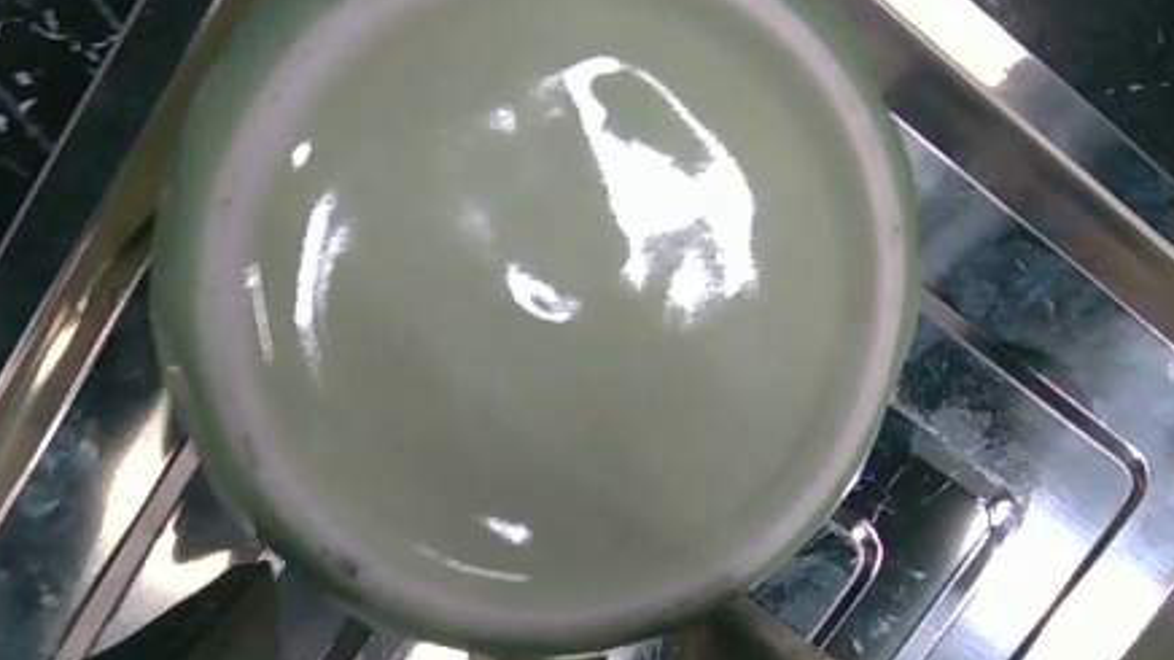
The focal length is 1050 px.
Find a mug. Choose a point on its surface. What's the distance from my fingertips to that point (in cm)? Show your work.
Where the fingertips would meet: pixel (480, 598), depth ≈ 14.9 cm
Mug: pixel (534, 270), depth ≈ 9.9 cm
Forward = object depth − fingertip depth = 9.9 − 14.9 = -5.0 cm
Right of the fingertips ≈ 0.6 cm
Down from the fingertips ≈ -3.7 cm
Straight-line distance = √(forward² + right² + down²) = √((-5.0)² + 0.6² + (-3.7)²) = 6.2 cm
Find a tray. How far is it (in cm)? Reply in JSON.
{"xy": [1097, 507], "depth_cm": 22.1}
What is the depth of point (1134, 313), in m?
0.21
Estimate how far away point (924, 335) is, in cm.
20.5
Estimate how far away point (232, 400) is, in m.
0.10
